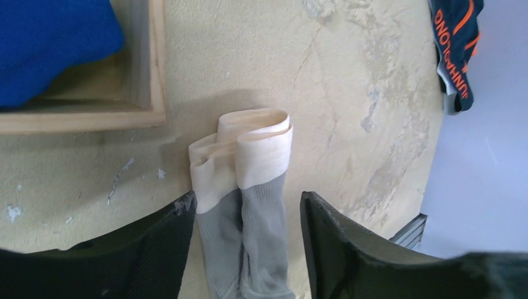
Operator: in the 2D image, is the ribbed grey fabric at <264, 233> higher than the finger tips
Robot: No.
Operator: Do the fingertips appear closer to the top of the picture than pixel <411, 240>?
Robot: Yes.
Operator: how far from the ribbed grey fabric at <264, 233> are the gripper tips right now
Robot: Looks like 7.3 cm.
